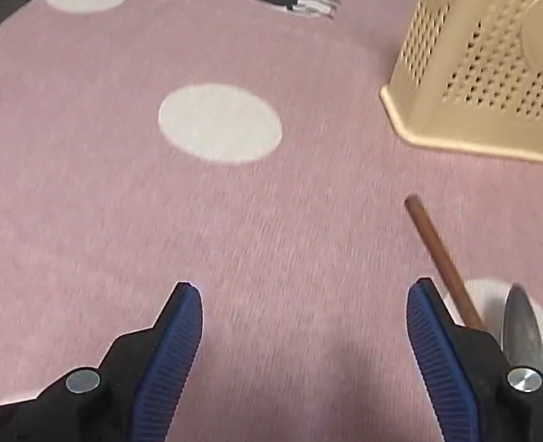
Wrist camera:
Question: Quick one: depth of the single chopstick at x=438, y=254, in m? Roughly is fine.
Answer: 0.22 meters

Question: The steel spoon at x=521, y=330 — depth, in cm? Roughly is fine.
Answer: 18 centimeters

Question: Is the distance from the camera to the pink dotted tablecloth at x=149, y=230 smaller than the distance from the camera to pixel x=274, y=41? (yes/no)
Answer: yes

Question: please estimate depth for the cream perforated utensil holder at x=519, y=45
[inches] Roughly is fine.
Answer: 9 inches

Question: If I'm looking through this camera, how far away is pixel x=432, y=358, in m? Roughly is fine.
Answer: 0.10 meters

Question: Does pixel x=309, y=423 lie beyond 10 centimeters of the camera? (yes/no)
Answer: yes

